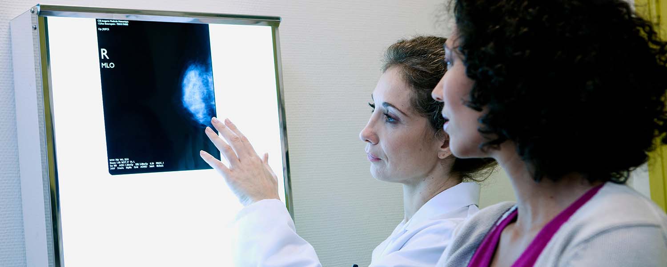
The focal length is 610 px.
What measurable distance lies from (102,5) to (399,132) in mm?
793

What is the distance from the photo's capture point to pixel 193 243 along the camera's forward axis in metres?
1.38

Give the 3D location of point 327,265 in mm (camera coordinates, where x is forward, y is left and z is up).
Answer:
(1749, 18, -376)

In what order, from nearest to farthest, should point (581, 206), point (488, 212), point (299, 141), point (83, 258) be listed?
point (581, 206), point (488, 212), point (83, 258), point (299, 141)

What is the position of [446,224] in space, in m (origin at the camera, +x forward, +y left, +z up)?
(1.23, -0.23, -0.18)

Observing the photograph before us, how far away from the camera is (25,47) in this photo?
1.33 metres

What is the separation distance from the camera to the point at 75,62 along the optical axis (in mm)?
1275

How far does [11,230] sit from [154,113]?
43 cm

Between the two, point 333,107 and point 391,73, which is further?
point 333,107

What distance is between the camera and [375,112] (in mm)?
1429

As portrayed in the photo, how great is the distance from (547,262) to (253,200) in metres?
0.76

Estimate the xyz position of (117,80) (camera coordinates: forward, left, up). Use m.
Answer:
(1.31, 0.46, 0.11)

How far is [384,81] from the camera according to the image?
55.9 inches

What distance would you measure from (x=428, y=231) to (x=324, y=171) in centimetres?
58

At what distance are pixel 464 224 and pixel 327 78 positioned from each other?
2.99 ft

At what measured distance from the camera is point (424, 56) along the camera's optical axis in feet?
4.56

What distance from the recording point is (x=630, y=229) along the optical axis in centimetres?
68

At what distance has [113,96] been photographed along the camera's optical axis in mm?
1307

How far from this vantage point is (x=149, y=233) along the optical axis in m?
1.33

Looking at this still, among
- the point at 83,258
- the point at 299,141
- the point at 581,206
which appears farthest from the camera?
the point at 299,141

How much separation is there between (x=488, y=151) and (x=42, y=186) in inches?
35.0

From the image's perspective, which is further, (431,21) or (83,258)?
(431,21)

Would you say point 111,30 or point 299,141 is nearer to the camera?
point 111,30
